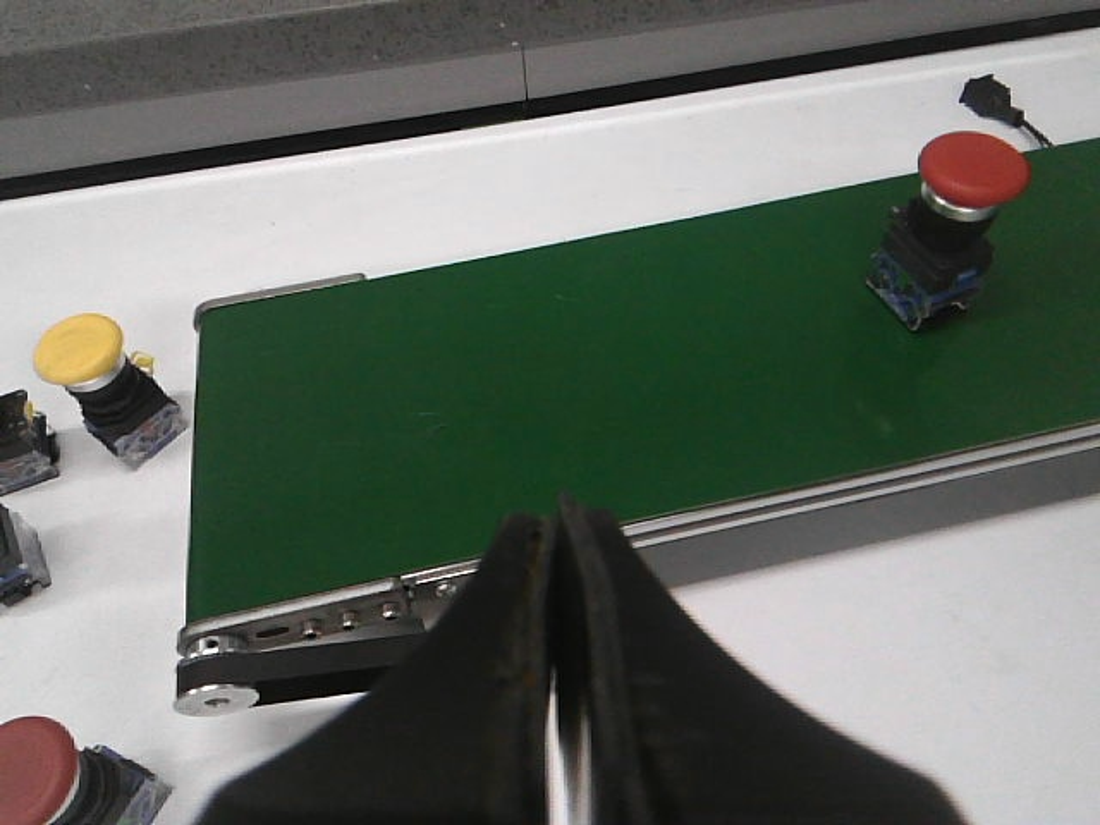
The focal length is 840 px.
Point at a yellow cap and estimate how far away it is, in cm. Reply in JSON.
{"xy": [78, 351], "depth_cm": 36.8}
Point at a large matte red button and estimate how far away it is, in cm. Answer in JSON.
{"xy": [968, 167], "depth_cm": 30.4}
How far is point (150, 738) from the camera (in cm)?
34.2
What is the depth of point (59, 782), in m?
0.265
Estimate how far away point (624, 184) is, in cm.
52.2
